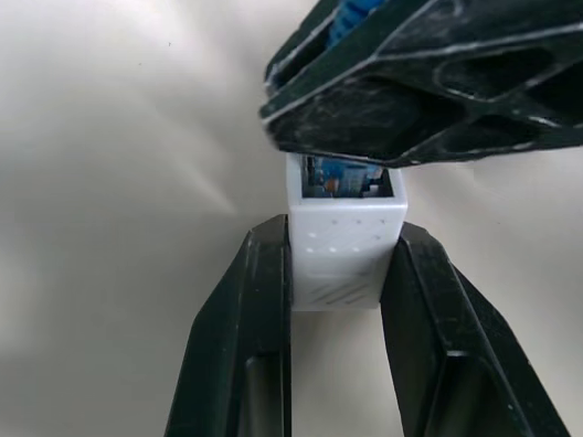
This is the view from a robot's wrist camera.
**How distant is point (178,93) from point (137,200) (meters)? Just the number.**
0.030

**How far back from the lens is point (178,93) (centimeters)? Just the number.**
11.0

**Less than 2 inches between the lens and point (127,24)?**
no

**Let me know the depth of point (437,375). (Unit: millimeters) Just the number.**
62

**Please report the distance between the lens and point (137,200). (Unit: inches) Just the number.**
4.0

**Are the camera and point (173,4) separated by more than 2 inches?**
yes

